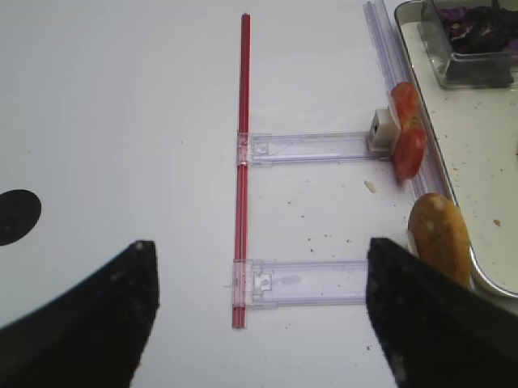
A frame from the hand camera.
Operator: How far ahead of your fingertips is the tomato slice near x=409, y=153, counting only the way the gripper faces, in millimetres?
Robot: Approx. 219 millimetres.
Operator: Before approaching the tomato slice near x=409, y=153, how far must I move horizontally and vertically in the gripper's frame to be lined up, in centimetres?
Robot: 12.9 centimetres right; 3.6 centimetres down.
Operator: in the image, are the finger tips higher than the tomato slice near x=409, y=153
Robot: No.
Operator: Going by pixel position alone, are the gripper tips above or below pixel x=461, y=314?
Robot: Above.
